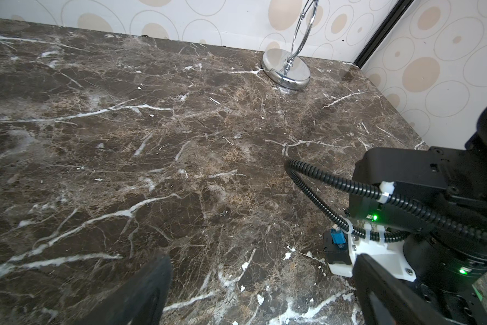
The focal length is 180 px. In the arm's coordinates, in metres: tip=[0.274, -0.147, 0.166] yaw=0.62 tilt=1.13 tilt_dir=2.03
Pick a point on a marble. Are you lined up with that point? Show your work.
Marble: pixel (150, 133)
Spot straight below the gripper: (216, 287)
Offset right in the image ≈ -0.130 m
Offset up in the image ≈ 0.188 m
Image right, in the arm's axes = (cos(yaw), sin(yaw)) = (cos(0.62), sin(0.62)) = (0.814, 0.581)
Image up, in the arm's axes = (-sin(yaw), cos(yaw)) = (-0.581, 0.814)
Move = offset right × image right + offset up × image up = -0.130 × (0.814, 0.581) + 0.188 × (-0.581, 0.814) = (-0.215, 0.078) m
Target = tip + move = (0.274, -0.147) + (-0.215, 0.078) = (0.059, -0.069) m
Length of the move = √((-0.215)² + 0.078²) = 0.229 m
Lined up (within 0.02 m)? 0.229 ≥ 0.02, so no
